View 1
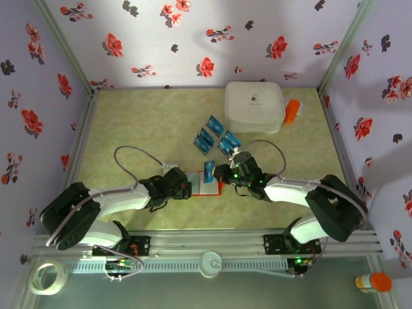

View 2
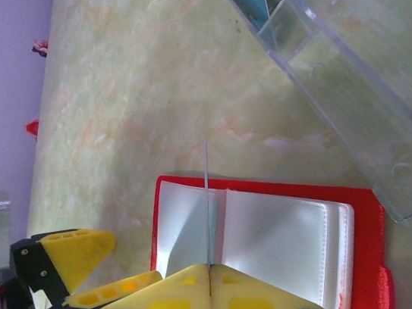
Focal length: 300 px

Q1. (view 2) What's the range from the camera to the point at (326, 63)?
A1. Roughly 145 mm

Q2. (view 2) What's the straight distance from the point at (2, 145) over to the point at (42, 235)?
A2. Roughly 432 mm

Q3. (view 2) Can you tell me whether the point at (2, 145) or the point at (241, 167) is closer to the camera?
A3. The point at (241, 167)

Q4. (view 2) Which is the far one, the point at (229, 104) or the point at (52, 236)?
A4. The point at (52, 236)

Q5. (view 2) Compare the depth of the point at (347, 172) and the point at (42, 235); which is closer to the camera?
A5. The point at (347, 172)

